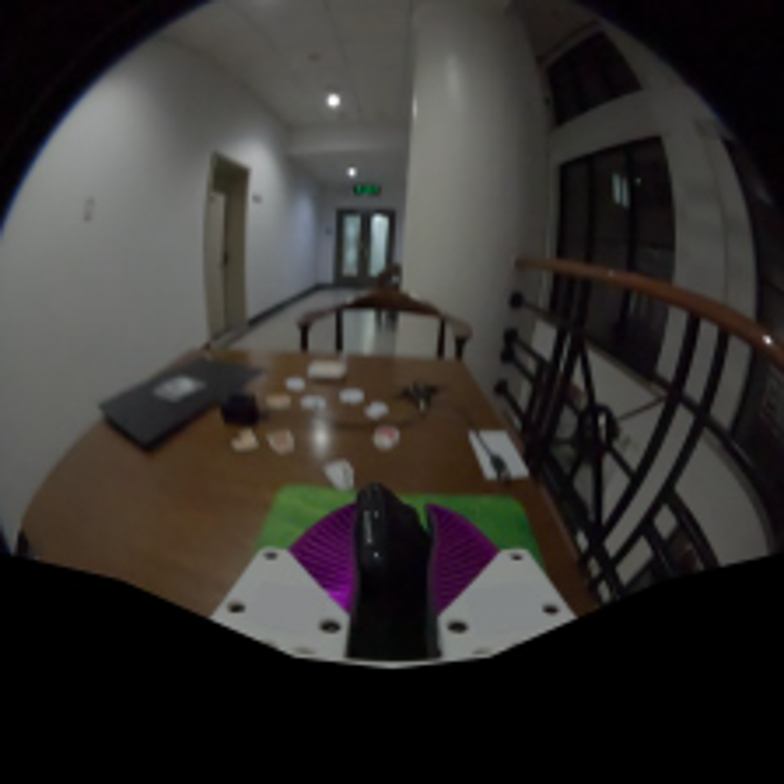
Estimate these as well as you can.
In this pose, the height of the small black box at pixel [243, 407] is 3.1 cm.
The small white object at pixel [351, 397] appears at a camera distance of 51.4 cm.
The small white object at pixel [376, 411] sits 47.6 cm from the camera.
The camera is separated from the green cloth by 27.9 cm.
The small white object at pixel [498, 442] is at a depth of 41.3 cm.
